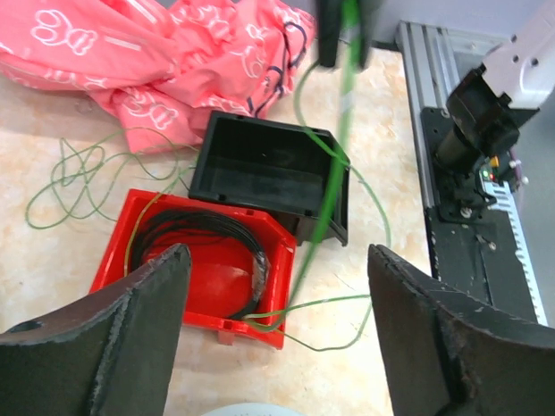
### Is point (91, 389) or point (198, 348) the nearer one?
point (91, 389)

### Find the distance between point (275, 166) and point (140, 261). Use meters. Roughly is fine. Leave out the unit.
0.21

### Can you tell me which is farther away, point (462, 360) or point (194, 269)?
point (194, 269)

